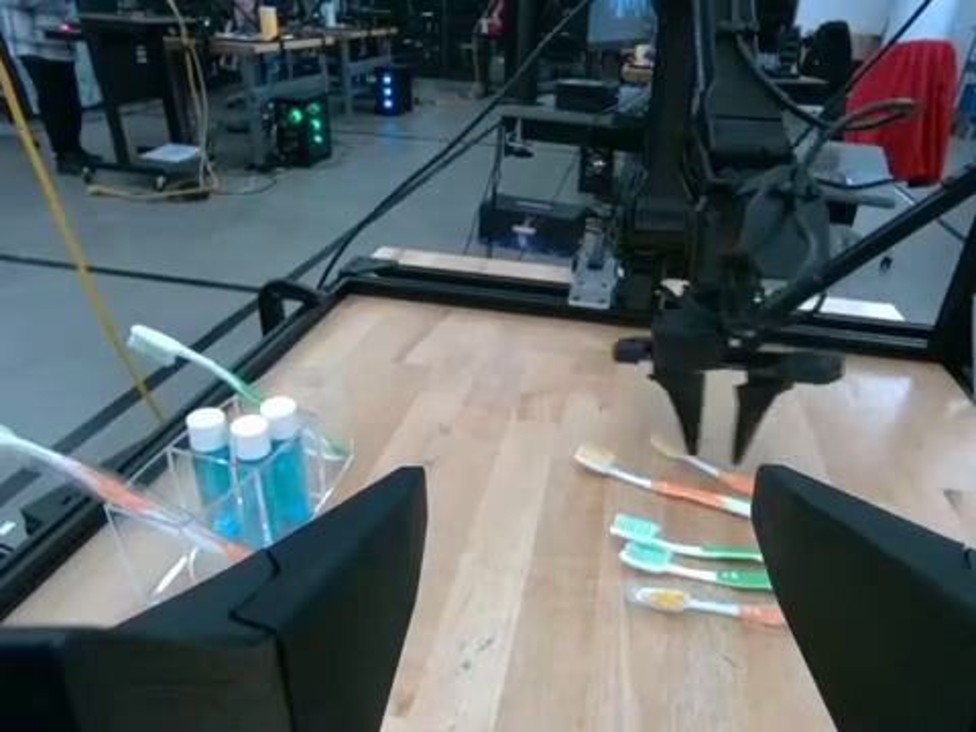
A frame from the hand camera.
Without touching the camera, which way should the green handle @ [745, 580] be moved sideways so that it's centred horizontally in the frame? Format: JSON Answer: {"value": "left"}
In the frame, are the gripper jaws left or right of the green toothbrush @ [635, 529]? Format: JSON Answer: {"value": "left"}
